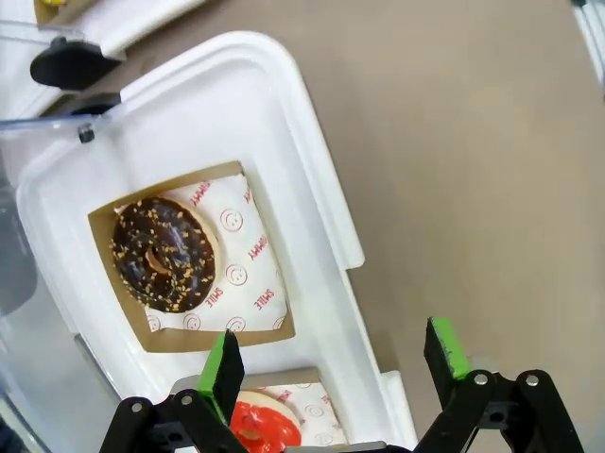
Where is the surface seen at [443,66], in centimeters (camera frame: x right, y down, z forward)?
(10.0, -11.6, 20.8)

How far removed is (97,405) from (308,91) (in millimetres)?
424

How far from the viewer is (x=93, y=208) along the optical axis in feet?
0.878

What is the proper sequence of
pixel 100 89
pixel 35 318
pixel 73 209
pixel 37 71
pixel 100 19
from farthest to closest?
pixel 35 318
pixel 73 209
pixel 100 89
pixel 100 19
pixel 37 71

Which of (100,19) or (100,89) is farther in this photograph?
(100,89)

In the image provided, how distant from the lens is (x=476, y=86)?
0.207 m

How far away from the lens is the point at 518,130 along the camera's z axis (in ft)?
0.689

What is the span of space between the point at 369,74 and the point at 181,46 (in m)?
0.143

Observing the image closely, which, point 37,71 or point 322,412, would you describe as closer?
point 37,71

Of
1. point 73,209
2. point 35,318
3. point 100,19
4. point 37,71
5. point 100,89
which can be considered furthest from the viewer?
point 35,318

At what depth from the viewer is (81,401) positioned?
0.347 m

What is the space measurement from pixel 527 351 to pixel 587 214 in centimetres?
13.4

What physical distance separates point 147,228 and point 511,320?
30.1 cm

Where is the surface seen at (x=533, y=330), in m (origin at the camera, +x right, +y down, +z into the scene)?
(0.206, 0.089, 0.247)

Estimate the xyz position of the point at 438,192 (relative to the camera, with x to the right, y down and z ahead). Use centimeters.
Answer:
(9.7, -2.8, 23.1)

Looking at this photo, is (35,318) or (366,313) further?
(35,318)

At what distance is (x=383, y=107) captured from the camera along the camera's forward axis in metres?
0.222

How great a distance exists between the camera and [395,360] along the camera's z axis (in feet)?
0.891

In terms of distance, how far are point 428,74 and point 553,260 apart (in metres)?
0.180

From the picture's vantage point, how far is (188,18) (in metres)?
0.219

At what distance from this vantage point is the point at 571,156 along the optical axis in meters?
0.206

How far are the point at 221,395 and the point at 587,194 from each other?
0.971ft

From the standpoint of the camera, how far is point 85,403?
13.61 inches
